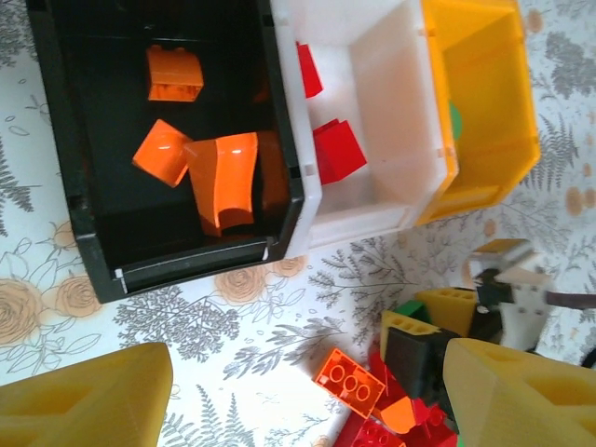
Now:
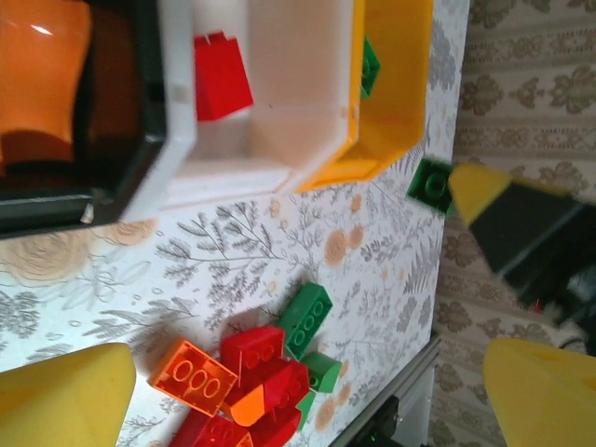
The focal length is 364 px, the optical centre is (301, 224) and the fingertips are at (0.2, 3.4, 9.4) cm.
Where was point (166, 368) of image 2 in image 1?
[323, 368]
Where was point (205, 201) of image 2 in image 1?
[341, 239]
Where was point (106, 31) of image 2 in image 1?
[265, 141]
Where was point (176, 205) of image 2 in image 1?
[319, 244]
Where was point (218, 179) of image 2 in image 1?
[347, 221]
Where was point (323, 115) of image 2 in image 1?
[423, 158]
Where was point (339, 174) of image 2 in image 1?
[458, 204]
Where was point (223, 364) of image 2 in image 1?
[371, 373]
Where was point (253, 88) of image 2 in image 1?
[367, 151]
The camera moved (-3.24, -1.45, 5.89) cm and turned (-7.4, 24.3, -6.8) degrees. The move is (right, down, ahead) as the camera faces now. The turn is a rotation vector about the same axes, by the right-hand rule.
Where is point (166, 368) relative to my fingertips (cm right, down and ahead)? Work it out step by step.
Match in image 1: (323, 368)
Lens distortion: small
Corrected for the turn = (323, 368) rotated by (7.4, -24.3, 6.8) degrees = (149, 316)
Shift in y = 316 - 368 = -52 px
Pixels from centre = 316 - 224 = 92 px
Depth = (focal length * move down - pixels from centre * move ahead) / shift = (364 * (-1.45) - 92 * 5.89) / (-52) = (-527.8 - 541.88) / (-52) = -1069.68 / (-52) = 20.6 cm
Right of the camera = (x - centre x) * depth / focal length = (166 - 301) * 20.6 / 364 = -7.6 cm
Down from the camera = (y - centre y) * depth / focal length = (368 - 224) * 20.6 / 364 = 8.1 cm
Offset = (right, down, depth) - fingertips = (-7.6, 8.1, 20.6) - (0.2, 3.4, 9.4) = (-7.8, 4.7, 11.2) cm
Is that point where the fingertips would close? no
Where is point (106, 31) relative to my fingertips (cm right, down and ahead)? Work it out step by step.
Match in image 1: (265, 141)
Lens distortion: small, but the point shifts too little to triangulate reliably
Depth by eye ~ 13.0 cm
Right of the camera ~ -7.1 cm
Down from the camera ~ -7.0 cm
Offset = (right, down, depth) - fingertips = (-7.1, -7.0, 13.0) - (0.2, 3.4, 9.4) = (-7.3, -10.4, 3.6) cm
Is that point where the fingertips would close? no
